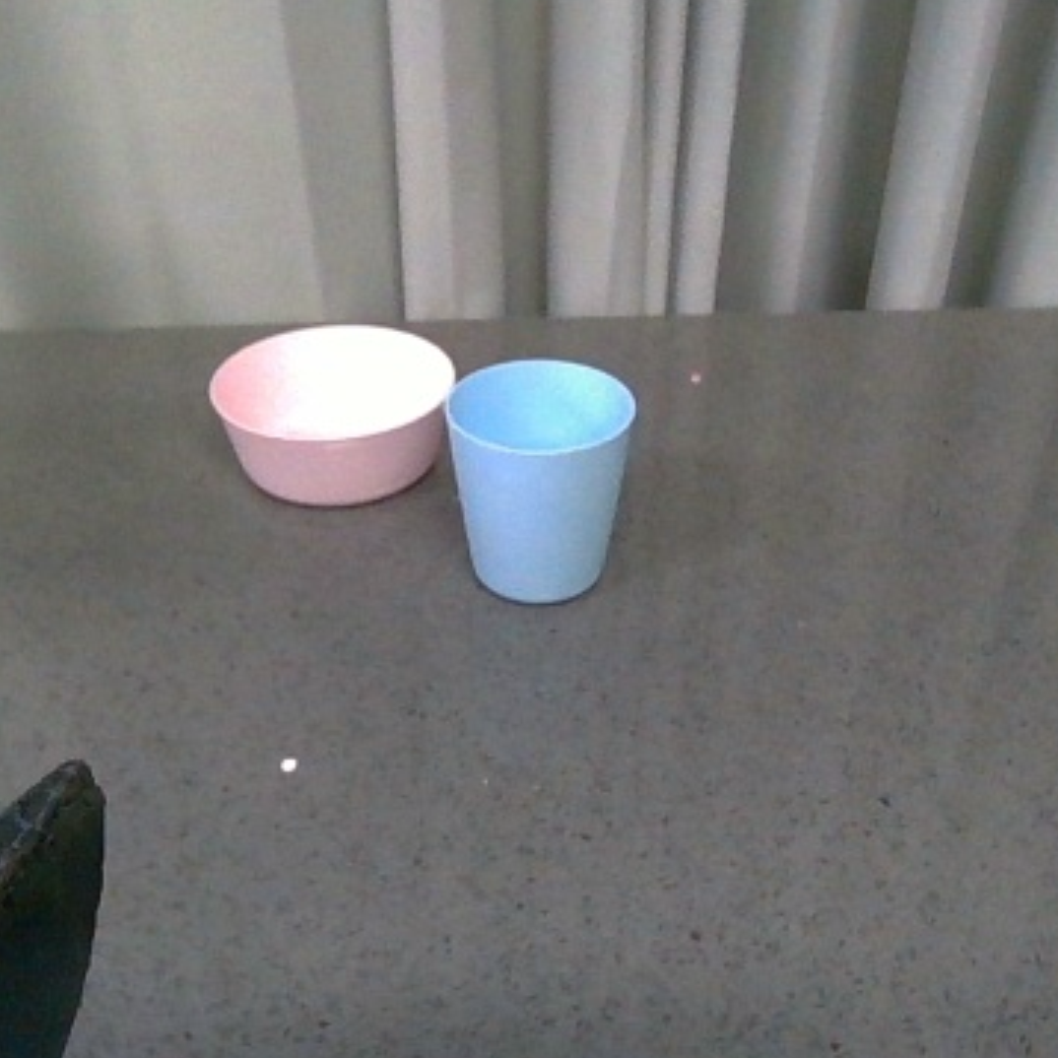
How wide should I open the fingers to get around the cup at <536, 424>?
6.4 centimetres

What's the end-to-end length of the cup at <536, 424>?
10.2 centimetres

